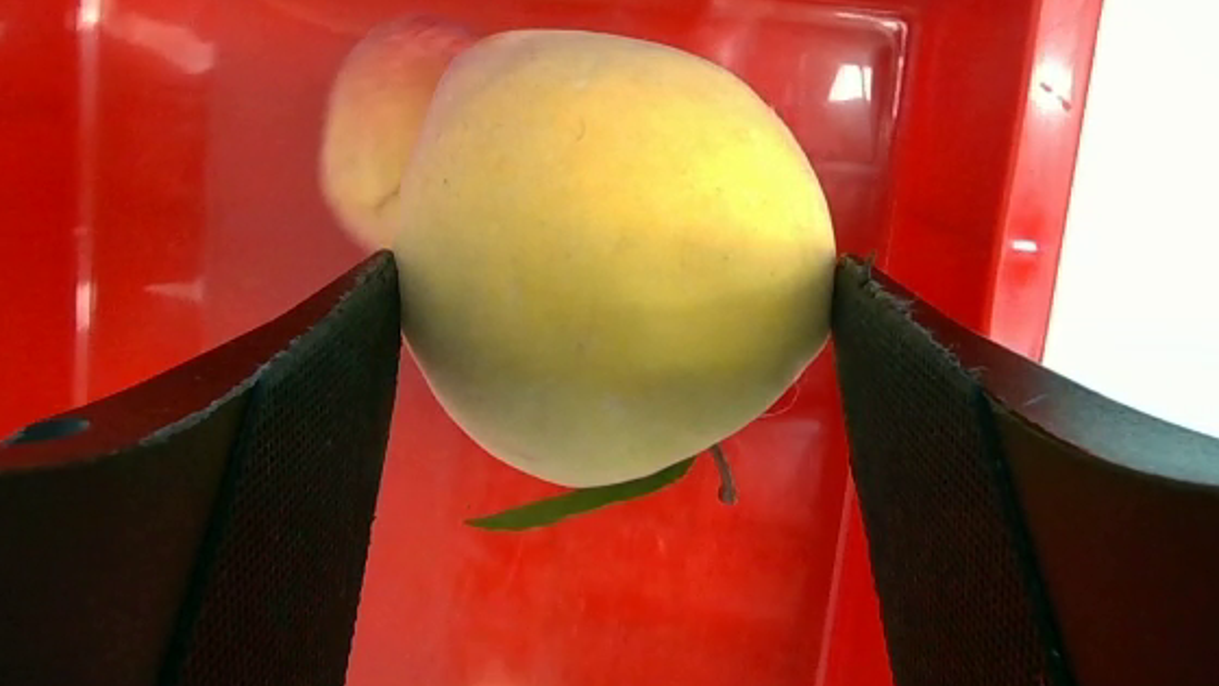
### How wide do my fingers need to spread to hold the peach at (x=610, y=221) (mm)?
Around 68 mm.

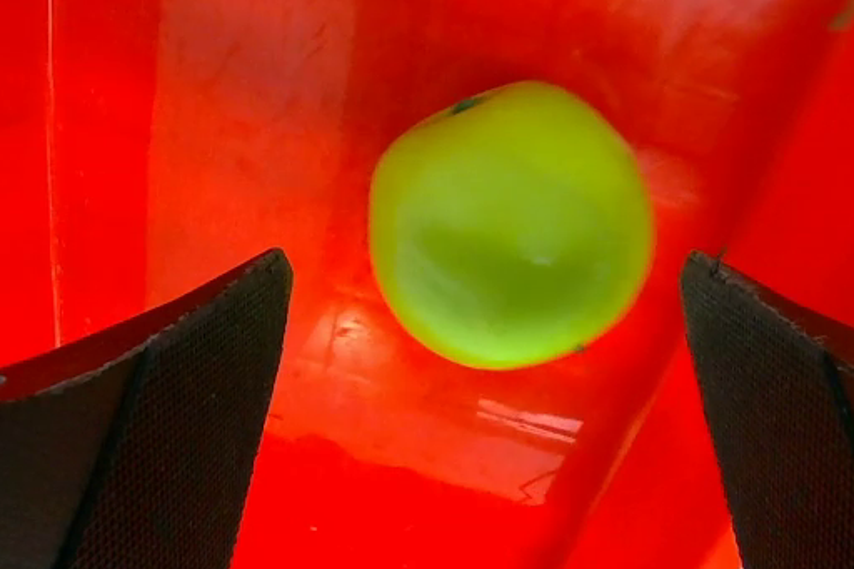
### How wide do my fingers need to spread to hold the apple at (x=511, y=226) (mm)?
Around 79 mm.

